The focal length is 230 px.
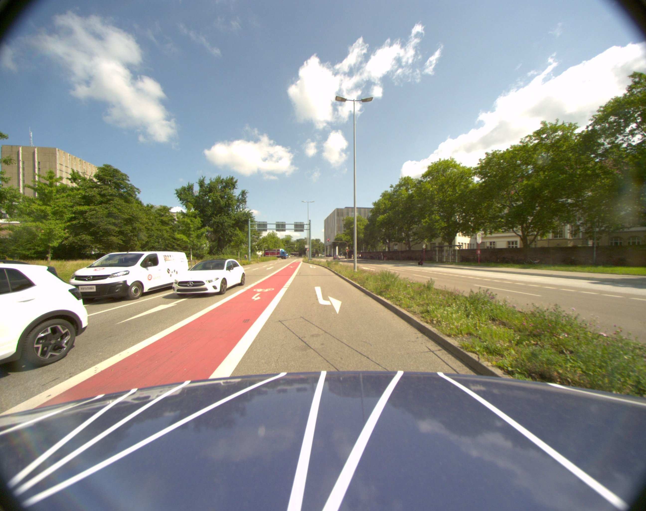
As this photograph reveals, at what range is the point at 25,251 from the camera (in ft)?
77.7

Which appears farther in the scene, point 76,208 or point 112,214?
point 112,214

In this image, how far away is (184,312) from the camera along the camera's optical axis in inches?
274

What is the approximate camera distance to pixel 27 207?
50.5 feet

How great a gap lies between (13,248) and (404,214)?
50.4m

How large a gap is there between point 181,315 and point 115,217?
25.9 meters

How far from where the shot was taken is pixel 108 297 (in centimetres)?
766

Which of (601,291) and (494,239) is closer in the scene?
(601,291)

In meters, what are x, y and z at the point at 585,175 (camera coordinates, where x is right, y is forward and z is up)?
(26.95, 23.38, 8.52)

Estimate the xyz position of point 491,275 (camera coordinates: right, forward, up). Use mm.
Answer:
(12334, 16721, -1306)

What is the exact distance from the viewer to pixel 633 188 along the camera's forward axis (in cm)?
1983

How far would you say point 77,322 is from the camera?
3803 millimetres

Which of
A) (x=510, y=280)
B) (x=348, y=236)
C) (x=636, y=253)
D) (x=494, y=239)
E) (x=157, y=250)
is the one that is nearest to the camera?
(x=510, y=280)

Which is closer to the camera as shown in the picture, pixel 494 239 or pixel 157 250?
pixel 157 250

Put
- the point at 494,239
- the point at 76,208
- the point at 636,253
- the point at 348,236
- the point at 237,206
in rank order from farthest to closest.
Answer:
the point at 348,236 → the point at 494,239 → the point at 237,206 → the point at 636,253 → the point at 76,208

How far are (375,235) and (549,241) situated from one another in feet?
121

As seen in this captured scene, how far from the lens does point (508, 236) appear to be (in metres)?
57.5

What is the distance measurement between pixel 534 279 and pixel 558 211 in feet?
56.2

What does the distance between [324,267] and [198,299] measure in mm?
17914

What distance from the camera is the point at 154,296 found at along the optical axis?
9.92 m

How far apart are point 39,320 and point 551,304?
1121 cm

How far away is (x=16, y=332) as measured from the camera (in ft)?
9.77

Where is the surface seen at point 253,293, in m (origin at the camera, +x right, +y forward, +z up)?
(-3.15, 10.15, -1.56)
